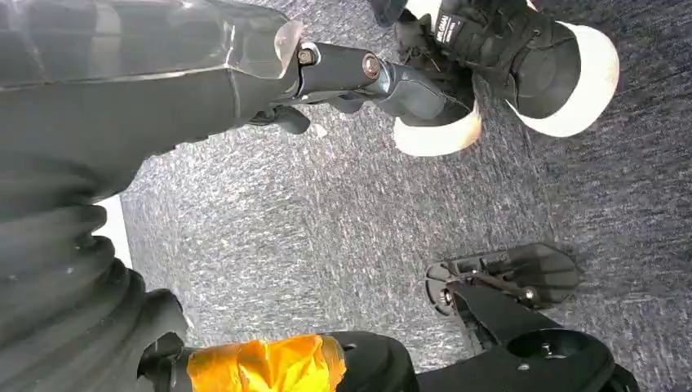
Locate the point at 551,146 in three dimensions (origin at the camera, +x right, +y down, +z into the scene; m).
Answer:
(0.286, -0.074, 0.500)

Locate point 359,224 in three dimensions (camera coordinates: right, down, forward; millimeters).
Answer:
(15, 53, 712)

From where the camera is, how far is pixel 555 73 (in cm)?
31.8

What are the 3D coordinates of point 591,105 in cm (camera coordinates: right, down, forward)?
(20.8, -8.0, 30.2)

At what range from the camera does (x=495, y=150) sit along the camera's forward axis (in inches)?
21.41

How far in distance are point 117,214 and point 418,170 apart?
1.299 meters

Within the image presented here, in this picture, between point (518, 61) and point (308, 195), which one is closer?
point (518, 61)

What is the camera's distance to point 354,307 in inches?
28.83

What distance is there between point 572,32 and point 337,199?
1.678 ft

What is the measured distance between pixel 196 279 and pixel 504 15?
1073 millimetres

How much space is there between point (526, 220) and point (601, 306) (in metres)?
0.149

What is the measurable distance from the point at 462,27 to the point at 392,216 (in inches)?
14.55

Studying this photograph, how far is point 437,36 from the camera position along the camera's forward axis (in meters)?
0.400

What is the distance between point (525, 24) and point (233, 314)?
958 mm

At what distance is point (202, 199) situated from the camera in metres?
1.040

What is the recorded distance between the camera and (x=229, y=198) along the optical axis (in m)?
0.966

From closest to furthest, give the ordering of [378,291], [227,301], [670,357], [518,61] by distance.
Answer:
1. [518,61]
2. [670,357]
3. [378,291]
4. [227,301]

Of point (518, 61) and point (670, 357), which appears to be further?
point (670, 357)

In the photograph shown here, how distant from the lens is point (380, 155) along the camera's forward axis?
0.673 meters

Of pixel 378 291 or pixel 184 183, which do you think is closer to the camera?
pixel 378 291

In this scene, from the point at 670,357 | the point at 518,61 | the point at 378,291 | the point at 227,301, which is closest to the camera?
the point at 518,61

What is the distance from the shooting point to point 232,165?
953 mm

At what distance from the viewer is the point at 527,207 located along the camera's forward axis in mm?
522
